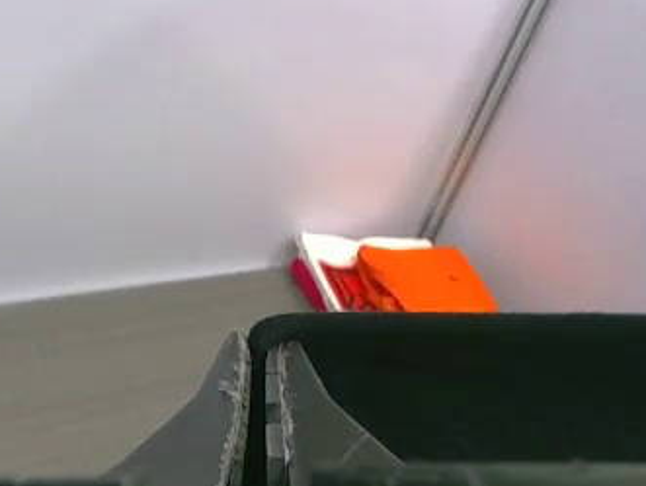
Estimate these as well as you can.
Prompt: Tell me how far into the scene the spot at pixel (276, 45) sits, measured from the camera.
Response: 90.8cm.

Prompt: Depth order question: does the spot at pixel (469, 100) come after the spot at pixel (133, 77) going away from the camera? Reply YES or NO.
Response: YES.

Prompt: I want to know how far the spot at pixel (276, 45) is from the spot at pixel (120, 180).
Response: 24.5cm.

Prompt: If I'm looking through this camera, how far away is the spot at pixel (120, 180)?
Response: 90.7cm.

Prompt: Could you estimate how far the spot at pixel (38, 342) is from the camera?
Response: 88.3cm.

